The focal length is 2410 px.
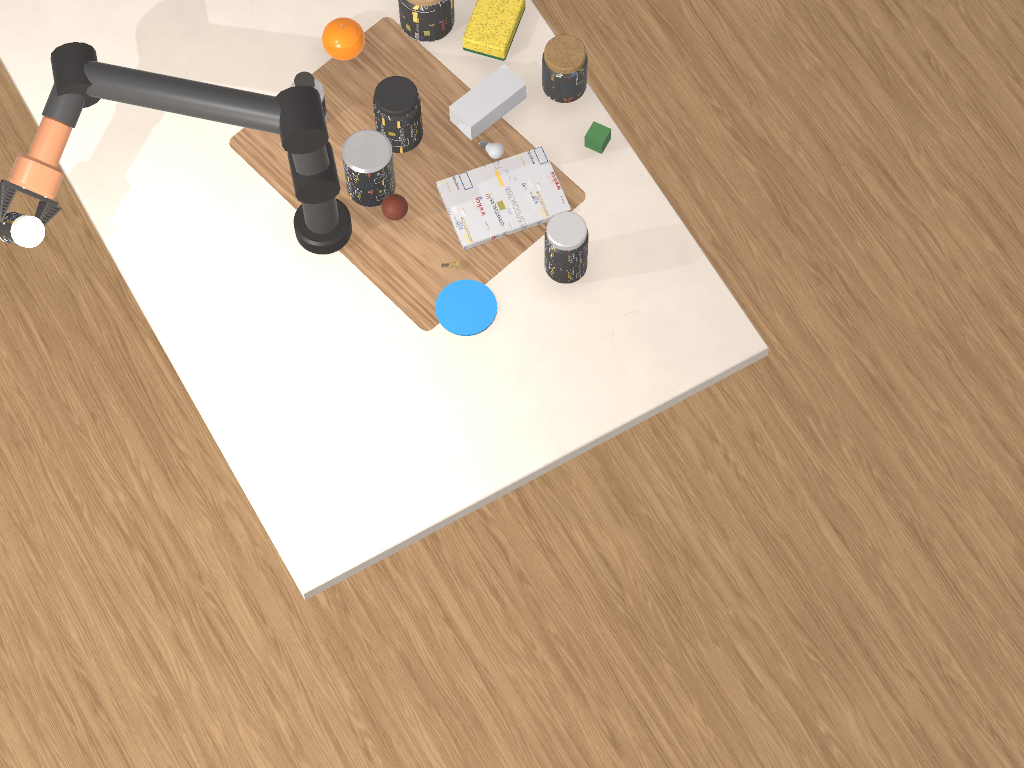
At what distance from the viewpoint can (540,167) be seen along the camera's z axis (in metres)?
3.626

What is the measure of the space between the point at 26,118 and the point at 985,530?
78.59 inches

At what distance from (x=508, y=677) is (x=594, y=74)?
4.090 ft

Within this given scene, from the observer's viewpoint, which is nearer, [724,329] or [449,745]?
[724,329]

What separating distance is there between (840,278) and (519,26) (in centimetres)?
106.7

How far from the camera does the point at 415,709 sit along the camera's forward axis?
4201 mm

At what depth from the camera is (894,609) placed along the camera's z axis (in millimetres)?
4270

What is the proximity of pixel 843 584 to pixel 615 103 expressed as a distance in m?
1.070

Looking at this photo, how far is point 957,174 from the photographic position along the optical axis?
4.639m

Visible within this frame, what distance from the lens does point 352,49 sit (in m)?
3.680

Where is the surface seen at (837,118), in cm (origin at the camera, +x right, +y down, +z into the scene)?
(63.3, -51.6, 469.4)

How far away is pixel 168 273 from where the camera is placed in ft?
11.711

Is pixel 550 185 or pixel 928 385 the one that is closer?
pixel 550 185

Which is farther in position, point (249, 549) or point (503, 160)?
point (249, 549)

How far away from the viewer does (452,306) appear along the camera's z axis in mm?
3537

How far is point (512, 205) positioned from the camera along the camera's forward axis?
3599 millimetres

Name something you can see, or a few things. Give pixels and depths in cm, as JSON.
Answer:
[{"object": "jar", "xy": [566, 247], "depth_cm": 345.2}, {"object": "block", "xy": [487, 102], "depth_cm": 364.2}]

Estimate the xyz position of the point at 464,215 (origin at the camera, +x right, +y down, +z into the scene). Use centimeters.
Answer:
(-7.1, -25.1, 359.3)
